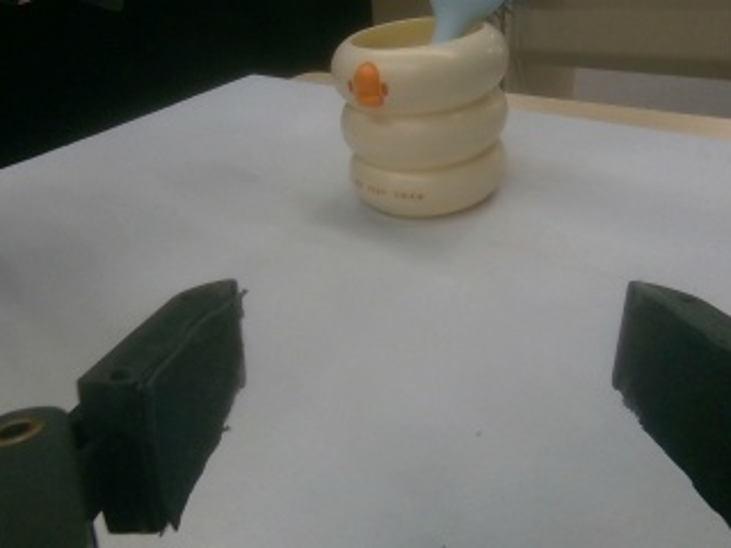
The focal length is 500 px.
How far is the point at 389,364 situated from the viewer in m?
0.218

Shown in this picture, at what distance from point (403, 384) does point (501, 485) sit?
0.057m

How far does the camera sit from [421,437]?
0.612 ft

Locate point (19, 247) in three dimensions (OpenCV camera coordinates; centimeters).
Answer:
(-23.9, -1.8, 35.2)

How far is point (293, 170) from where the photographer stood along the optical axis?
39.6 cm

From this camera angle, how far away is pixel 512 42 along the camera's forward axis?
64.49 inches

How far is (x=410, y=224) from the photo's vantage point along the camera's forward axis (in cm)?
30.6

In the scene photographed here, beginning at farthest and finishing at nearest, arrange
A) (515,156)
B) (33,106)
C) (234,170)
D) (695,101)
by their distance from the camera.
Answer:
1. (695,101)
2. (33,106)
3. (234,170)
4. (515,156)

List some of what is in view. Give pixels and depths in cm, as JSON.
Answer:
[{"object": "cup", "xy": [423, 126], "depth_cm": 27.3}]

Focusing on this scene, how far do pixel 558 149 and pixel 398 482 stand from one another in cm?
28.2

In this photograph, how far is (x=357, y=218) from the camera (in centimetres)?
32.1

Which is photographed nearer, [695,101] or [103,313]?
[103,313]

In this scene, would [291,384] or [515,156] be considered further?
[515,156]

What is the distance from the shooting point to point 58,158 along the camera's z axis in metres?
0.480

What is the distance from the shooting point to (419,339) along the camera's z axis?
228mm

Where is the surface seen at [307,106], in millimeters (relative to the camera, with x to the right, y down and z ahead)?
(-59, -173, 514)

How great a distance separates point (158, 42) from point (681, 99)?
142.2 cm

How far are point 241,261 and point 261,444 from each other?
0.439 feet
